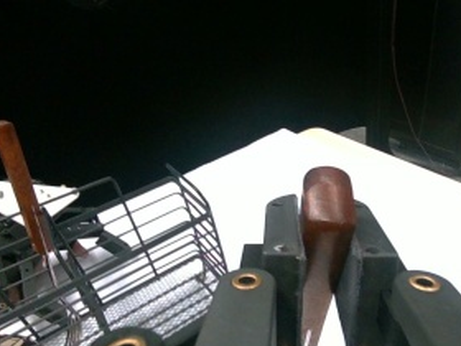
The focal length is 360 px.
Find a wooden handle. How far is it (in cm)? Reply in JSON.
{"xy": [2, 127], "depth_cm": 23.0}
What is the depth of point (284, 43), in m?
1.29
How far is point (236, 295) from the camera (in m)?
0.07
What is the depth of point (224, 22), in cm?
112.4
